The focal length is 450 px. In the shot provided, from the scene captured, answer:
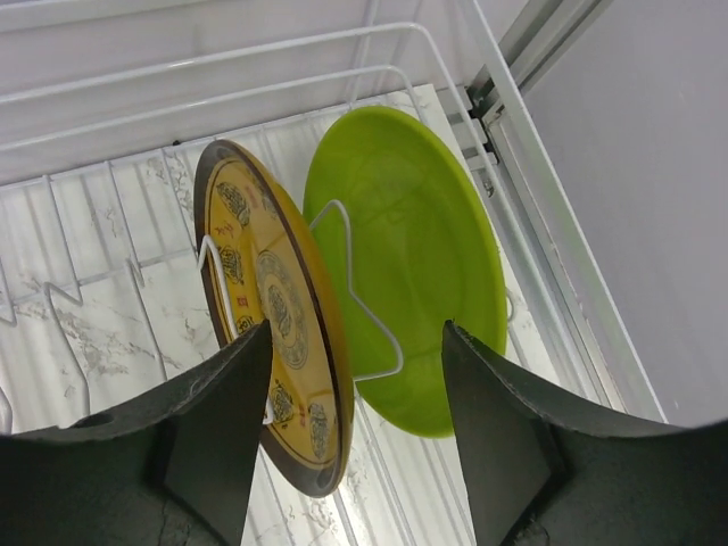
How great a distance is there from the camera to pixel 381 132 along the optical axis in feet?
0.616

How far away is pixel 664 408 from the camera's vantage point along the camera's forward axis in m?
0.307

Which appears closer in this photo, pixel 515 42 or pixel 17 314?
pixel 17 314

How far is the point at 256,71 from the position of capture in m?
0.244

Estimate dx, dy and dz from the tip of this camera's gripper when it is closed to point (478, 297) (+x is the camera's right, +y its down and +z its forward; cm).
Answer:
(4.5, -1.2, 1.4)

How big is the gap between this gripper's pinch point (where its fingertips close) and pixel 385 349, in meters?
0.067

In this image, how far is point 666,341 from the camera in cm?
29.1

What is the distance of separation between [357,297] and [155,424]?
148mm

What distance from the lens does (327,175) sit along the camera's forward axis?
227mm

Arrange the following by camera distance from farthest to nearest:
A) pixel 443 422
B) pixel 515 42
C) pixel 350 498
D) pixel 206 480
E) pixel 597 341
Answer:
pixel 597 341
pixel 515 42
pixel 350 498
pixel 443 422
pixel 206 480

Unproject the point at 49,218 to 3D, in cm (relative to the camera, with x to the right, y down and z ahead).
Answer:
(-18.2, -3.2, 25.7)

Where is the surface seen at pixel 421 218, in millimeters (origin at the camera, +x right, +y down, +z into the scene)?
(25, -23, 187)

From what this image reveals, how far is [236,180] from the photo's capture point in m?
0.192

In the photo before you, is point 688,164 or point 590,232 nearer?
point 688,164

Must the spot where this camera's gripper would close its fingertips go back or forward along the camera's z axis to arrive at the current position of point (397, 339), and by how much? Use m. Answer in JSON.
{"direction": "forward", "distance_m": 0.058}

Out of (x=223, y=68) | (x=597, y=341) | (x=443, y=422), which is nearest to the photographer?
(x=443, y=422)

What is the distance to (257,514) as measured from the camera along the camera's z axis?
0.247 meters

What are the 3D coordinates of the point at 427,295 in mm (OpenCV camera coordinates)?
(28, 9, 194)

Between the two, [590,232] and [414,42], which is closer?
[414,42]

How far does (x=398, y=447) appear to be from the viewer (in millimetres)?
271

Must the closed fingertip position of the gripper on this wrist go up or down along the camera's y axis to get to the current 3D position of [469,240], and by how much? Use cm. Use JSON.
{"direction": "up", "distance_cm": 3.3}

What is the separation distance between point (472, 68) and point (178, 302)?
0.866 ft

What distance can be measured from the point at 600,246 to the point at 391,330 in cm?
19.6

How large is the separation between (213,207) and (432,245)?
112 millimetres

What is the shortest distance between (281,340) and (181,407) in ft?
0.417

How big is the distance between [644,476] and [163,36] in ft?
0.770

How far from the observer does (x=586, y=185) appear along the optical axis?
1.020ft
